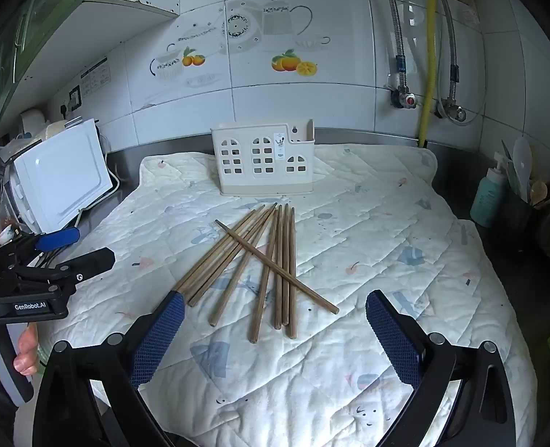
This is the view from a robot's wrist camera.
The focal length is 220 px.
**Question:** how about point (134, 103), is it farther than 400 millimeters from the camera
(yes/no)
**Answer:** Yes

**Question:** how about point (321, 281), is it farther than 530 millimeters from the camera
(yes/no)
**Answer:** No

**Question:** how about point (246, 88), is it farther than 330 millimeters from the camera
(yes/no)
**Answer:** Yes

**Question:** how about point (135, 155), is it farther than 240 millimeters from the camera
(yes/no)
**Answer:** Yes

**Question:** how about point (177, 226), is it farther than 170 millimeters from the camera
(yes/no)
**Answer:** Yes

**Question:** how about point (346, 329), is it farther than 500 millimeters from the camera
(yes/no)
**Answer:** No

